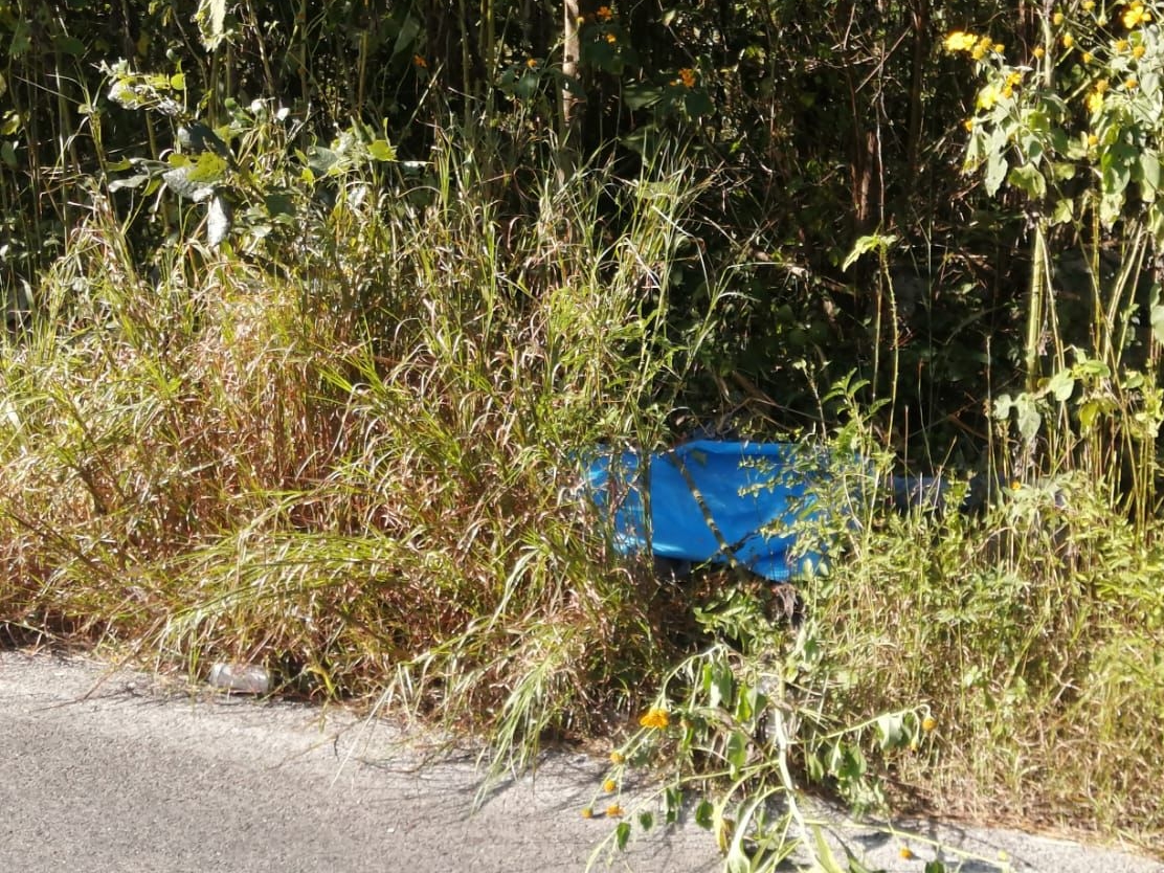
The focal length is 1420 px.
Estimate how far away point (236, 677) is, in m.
3.84
